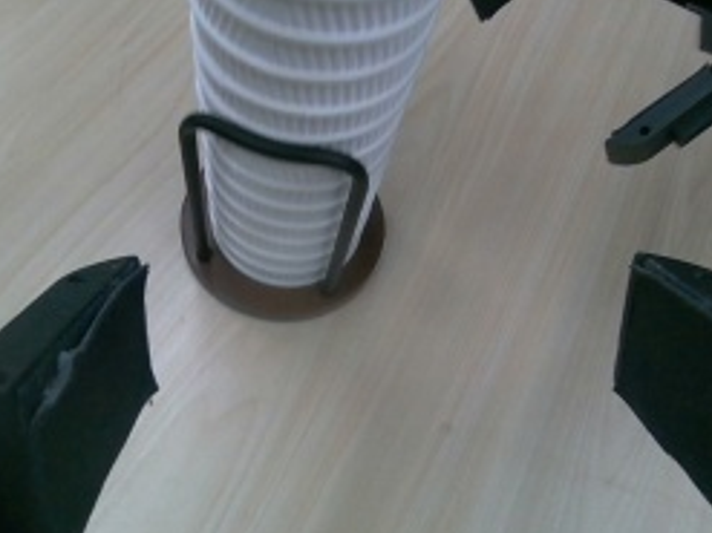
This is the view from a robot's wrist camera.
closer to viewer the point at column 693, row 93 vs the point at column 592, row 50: the point at column 693, row 93
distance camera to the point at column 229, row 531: 27 cm
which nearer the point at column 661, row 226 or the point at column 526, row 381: the point at column 526, row 381
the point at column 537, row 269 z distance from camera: 36 cm
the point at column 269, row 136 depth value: 21 cm
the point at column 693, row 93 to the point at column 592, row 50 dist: 28 cm
